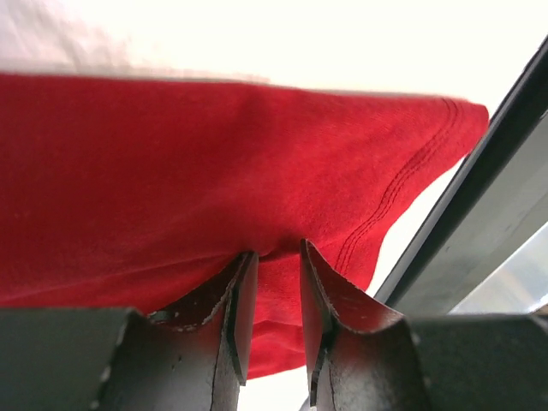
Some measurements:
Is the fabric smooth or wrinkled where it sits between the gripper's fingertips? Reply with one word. Wrinkled
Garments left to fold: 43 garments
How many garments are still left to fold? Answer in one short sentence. There are 43 garments left to fold.
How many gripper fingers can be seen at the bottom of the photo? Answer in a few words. Two gripper fingers.
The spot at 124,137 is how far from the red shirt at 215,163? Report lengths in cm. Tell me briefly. My estimate is 2.8 cm.
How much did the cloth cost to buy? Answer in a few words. Can't tell from the photo.
